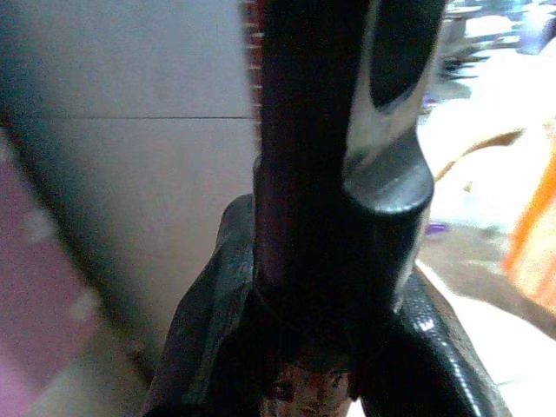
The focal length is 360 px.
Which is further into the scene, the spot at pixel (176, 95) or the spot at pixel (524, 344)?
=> The spot at pixel (524, 344)
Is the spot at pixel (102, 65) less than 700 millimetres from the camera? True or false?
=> True
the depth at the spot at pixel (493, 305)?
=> 1014 millimetres
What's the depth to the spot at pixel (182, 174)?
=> 448 millimetres
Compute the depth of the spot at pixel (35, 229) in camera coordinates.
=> 428 millimetres
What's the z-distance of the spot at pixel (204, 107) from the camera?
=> 384 millimetres
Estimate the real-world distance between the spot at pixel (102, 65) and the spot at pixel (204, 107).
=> 125 millimetres
